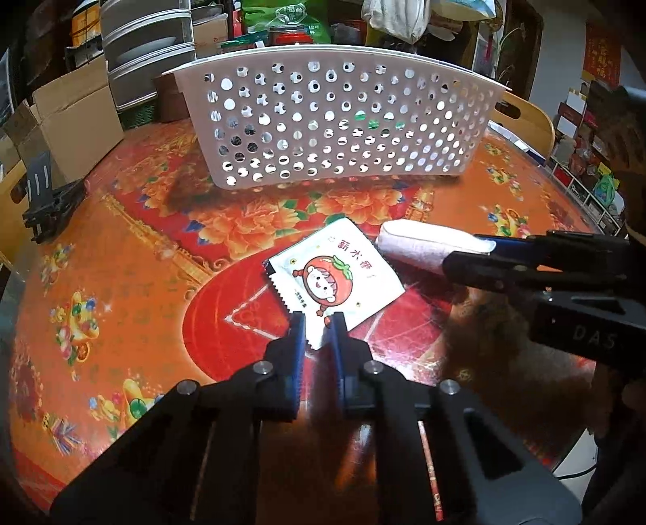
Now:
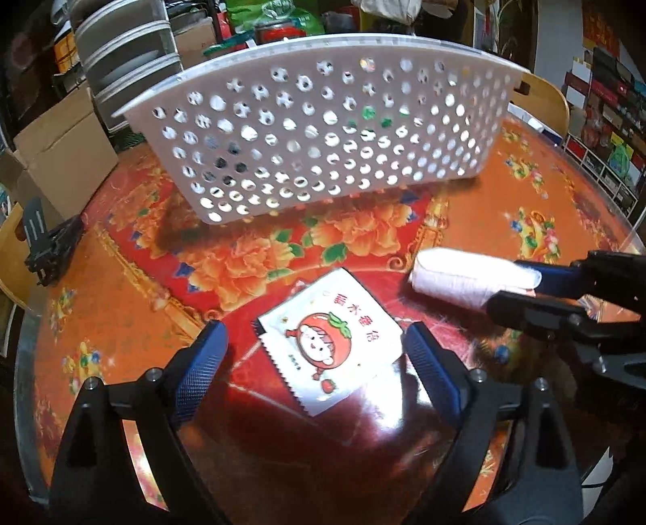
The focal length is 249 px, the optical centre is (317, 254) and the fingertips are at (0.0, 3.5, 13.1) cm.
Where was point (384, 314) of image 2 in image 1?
[383, 261]
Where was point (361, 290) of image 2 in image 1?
[363, 238]
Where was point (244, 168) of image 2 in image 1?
[268, 138]
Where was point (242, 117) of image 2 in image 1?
[277, 93]
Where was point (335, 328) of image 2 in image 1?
[338, 270]
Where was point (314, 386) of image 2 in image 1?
[318, 322]
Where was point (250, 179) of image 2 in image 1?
[271, 148]
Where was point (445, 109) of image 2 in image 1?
[436, 112]
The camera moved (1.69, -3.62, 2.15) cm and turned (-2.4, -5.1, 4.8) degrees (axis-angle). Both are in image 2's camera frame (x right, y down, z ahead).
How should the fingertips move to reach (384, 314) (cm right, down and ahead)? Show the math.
In image 1: (383, 261)
Lens distortion: small
With the camera's turn undone = (383, 261) rotated by (2.4, 5.1, -4.8) degrees = (407, 244)
Shift in y = 244 − 314 = -70 px
Pixels from centre = 244 − 254 = -10 px
Depth = (focal length × move down − pixels from centre × move ahead) ÷ shift = (249 × (-3.62) − (-10) × 2.15) ÷ (-70) = (-901.38 − (-21.5)) ÷ (-70) = -879.88 ÷ (-70) = 12.6 cm
Right of the camera ≈ 3.6 cm
Down from the camera ≈ 3.2 cm
Offset = (right, down, depth) − fingertips = (3.6, 3.2, 12.6) − (0.0, 3.5, 13.1) = (3.6, -0.3, -0.5) cm
Would closing now pinch that exact spot? maybe
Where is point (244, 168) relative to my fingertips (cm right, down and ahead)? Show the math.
In image 1: (268, 138)
Lens distortion: too large to triangulate
Depth ≈ 14.7 cm
Right of the camera ≈ -4.7 cm
Down from the camera ≈ -5.5 cm
Offset = (right, down, depth) − fingertips = (-4.7, -5.5, 14.7) − (0.0, 3.5, 13.1) = (-4.7, -9.0, 1.6) cm
Would closing now pinch that exact spot? no
